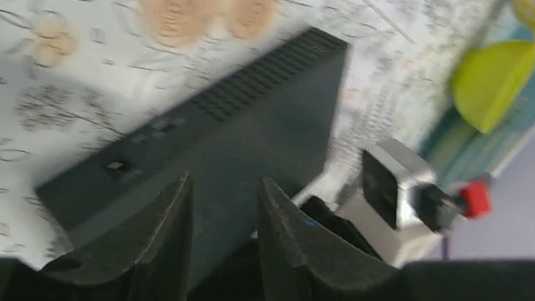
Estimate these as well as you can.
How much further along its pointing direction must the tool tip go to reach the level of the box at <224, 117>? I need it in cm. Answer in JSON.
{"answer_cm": 3.8}
